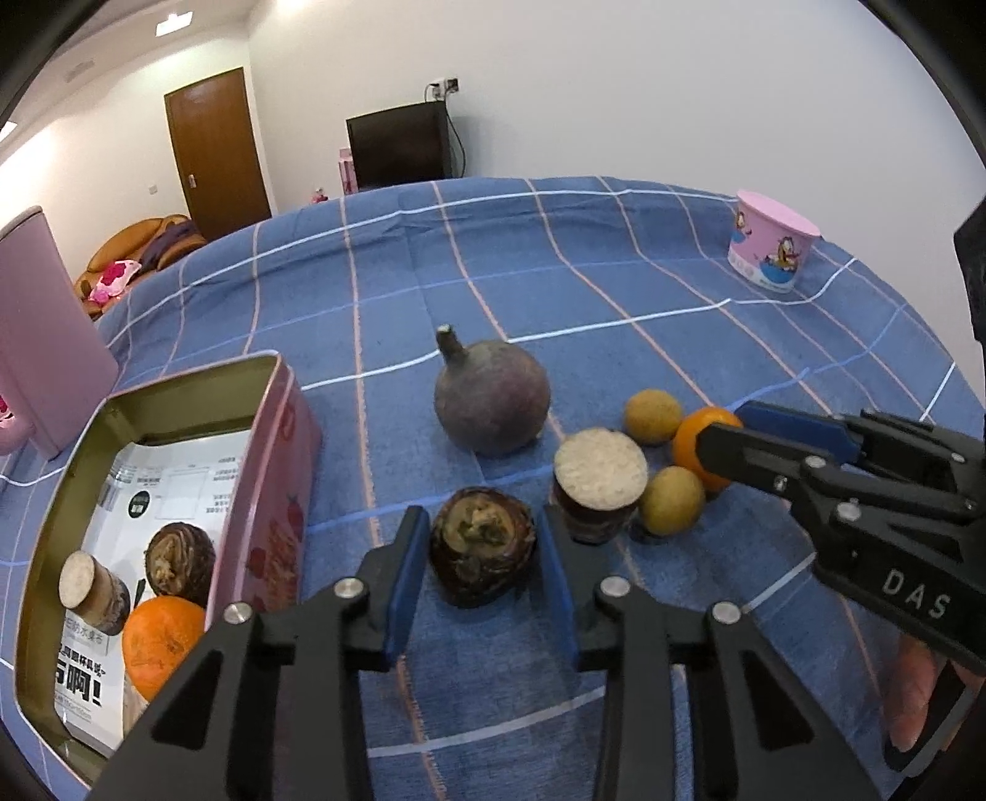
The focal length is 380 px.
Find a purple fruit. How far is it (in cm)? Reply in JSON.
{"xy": [491, 387], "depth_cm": 13.8}
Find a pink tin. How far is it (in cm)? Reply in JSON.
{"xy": [771, 240], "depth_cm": 25.3}
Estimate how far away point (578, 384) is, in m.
0.19
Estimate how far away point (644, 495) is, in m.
0.13
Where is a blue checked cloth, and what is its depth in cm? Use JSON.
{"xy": [611, 279], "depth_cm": 27.8}
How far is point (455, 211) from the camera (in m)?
0.30
